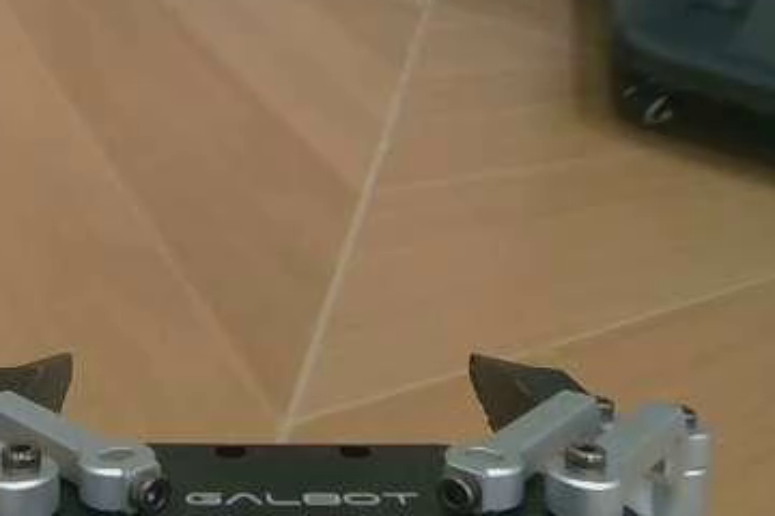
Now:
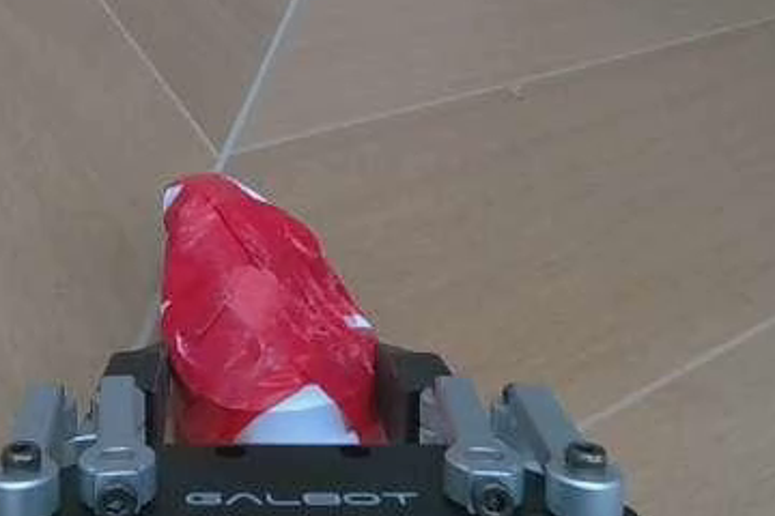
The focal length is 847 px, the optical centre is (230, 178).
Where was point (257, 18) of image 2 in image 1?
[310, 281]
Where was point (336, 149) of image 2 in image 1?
[386, 419]
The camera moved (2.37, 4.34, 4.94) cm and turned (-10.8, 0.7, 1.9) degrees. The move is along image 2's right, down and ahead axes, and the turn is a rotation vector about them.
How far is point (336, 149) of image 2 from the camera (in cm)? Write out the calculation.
Same point in image 1: (386, 419)
Lens distortion: small
With the camera's turn undone = (386, 419) rotated by (10.8, -0.7, -1.9) degrees = (375, 248)
Disparity in y = 248 - 149 = 99 px
Pixels from centre = 248 - 178 = 70 px
Depth = (focal length · move down - pixels from centre · move ahead) / disparity = (847 · 4.34 - 70 · 4.94) / 99 = (3675.98 - 345.8) / 99 = 3330.18 / 99 = 33.6 cm
